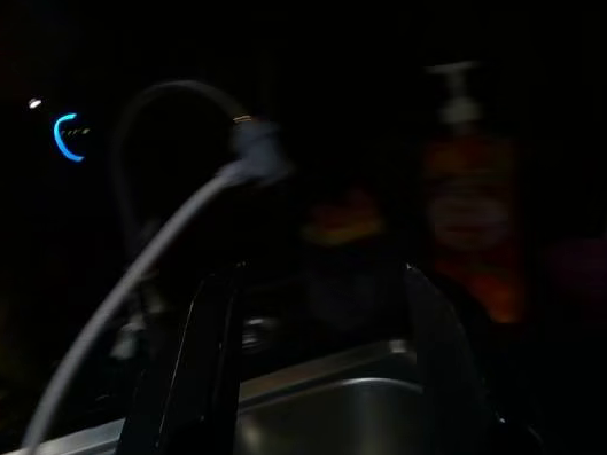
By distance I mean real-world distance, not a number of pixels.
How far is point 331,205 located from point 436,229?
123 mm

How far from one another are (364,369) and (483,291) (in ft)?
0.492

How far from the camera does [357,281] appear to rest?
1.731ft

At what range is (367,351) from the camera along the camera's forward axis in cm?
53.0

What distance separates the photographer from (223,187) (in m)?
0.400

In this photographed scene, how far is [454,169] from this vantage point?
467 millimetres

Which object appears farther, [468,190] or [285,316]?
[285,316]

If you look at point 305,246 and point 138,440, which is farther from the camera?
point 305,246

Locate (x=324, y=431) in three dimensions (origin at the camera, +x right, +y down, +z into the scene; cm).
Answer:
(2.1, 21.0, 49.4)

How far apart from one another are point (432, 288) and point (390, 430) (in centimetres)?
44.1

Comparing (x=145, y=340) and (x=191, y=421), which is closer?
(x=191, y=421)

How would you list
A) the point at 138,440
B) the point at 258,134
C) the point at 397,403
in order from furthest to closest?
1. the point at 397,403
2. the point at 258,134
3. the point at 138,440

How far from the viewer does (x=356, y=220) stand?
525 millimetres

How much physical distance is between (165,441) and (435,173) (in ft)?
1.493

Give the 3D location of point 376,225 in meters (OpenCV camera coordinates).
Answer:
(0.082, -0.003, 0.531)

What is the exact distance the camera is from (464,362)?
0.257 feet

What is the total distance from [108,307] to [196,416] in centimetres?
35.1

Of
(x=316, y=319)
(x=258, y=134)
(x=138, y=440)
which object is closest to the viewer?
(x=138, y=440)

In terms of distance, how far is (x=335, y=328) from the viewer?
1.790 feet

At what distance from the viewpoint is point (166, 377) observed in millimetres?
70

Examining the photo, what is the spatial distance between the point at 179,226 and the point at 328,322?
236mm

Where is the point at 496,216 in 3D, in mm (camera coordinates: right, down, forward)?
(185, -12, 457)

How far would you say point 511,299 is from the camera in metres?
0.473
